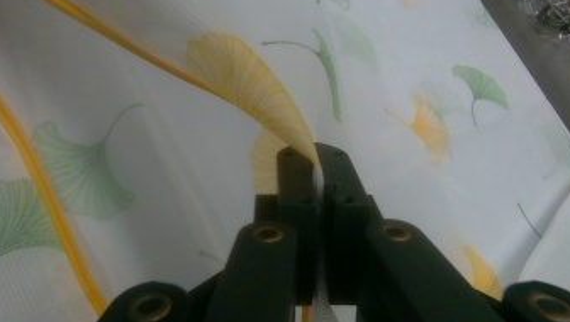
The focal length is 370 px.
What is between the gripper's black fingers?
The edge of the printed white material
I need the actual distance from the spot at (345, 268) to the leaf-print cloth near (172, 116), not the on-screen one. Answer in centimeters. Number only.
13.5
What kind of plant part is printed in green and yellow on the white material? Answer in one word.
Leaves
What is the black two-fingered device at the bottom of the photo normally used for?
Gripping and holding things
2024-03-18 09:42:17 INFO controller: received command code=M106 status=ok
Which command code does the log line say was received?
The command code received was M106.
